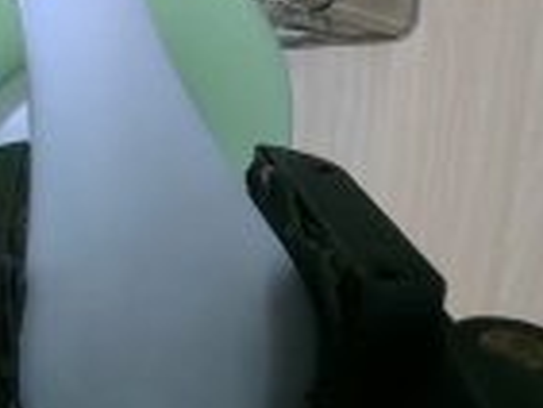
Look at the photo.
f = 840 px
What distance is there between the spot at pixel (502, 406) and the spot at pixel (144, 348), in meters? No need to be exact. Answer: Somewhere around 0.03 meters.
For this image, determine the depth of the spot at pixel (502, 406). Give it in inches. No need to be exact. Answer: Close to 3 inches.
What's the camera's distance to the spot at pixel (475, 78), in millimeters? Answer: It's roughly 504 millimeters from the lens.
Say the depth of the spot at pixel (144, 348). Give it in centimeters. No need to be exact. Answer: I'd say 8 centimeters.
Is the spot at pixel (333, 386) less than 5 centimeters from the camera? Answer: No
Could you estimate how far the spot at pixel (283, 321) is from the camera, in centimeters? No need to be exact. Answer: Close to 9 centimeters.
